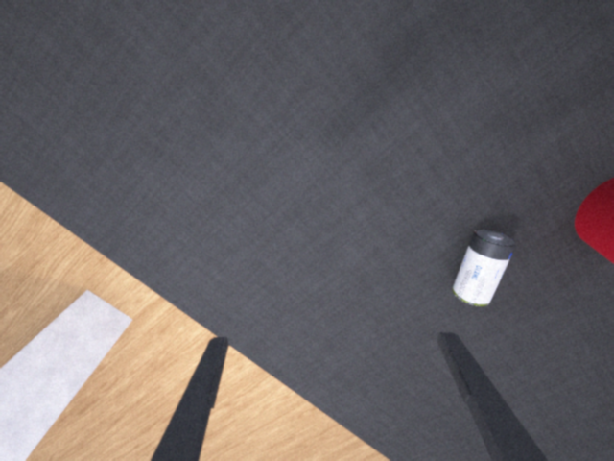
the battery at [483, 266] lateral offset from jaws:
right: 0.111 m
gripper advance to level with the battery at [483, 266]:
0.080 m
lateral correction for the spot at pixel [583, 228]:
right
